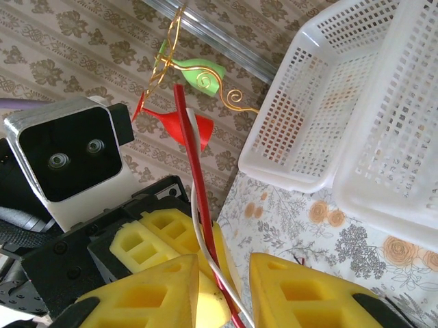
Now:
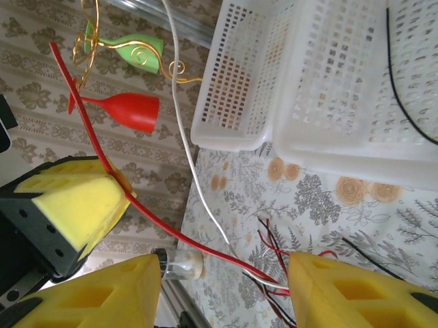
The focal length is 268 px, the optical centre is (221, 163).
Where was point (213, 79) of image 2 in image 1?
[269, 114]
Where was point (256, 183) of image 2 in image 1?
[295, 221]
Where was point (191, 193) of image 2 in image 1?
[222, 215]
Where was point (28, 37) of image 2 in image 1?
[106, 47]
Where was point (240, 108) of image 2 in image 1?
[289, 145]
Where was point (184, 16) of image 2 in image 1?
[246, 47]
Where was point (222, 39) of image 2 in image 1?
[284, 79]
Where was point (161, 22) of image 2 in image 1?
[223, 50]
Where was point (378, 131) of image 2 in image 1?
[437, 199]
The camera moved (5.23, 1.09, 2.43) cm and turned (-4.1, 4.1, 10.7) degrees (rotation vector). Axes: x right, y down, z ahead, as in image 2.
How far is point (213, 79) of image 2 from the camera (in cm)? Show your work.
Match in image 1: (269, 114)
Lens distortion: small
With the camera's turn undone = (269, 114) rotated by (4.1, -4.1, -10.7) degrees = (238, 88)
Disparity in x = 238 - 213 = 25 px
Pixels from centre = 238 - 221 = 17 px
Depth = (focal length × move right - pixels from centre × move ahead) / disparity = (268 × 5.23 - 17 × 2.43) / 25 = (1401.64 - 41.31) / 25 = 1360.33 / 25 = 54.4 cm
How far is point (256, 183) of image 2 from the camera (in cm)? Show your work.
Match in image 1: (295, 221)
Lens distortion: small
With the camera's turn undone = (295, 221) rotated by (4.1, -4.1, -10.7) degrees = (282, 188)
Disparity in x = 282 - 256 = 26 px
Pixels from centre = 282 - 221 = 61 px
Depth = (focal length × move right - pixels from centre × move ahead) / disparity = (268 × 5.23 - 61 × 2.43) / 26 = (1401.64 - 148.23) / 26 = 1253.41 / 26 = 48.2 cm
